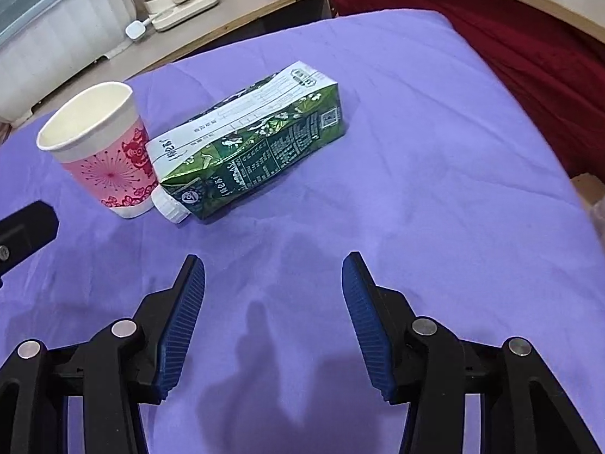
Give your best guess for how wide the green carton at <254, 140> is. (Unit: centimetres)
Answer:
Just about 6.0 centimetres.
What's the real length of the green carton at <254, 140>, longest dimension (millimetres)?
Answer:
Approximately 133 millimetres.
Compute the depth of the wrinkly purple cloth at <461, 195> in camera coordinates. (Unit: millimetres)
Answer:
172 millimetres or so.
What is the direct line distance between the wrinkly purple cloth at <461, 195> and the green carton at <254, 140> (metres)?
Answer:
0.123 metres
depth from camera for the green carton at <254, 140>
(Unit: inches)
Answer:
The camera is 7.4 inches from the green carton at <254, 140>.
